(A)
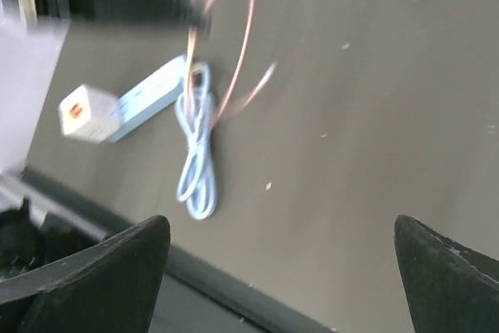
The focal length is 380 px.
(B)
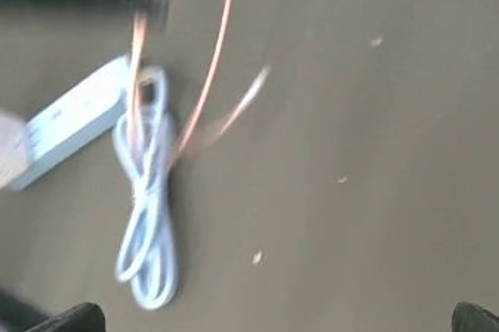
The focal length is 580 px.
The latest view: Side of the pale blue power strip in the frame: left.
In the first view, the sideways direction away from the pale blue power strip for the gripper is right.
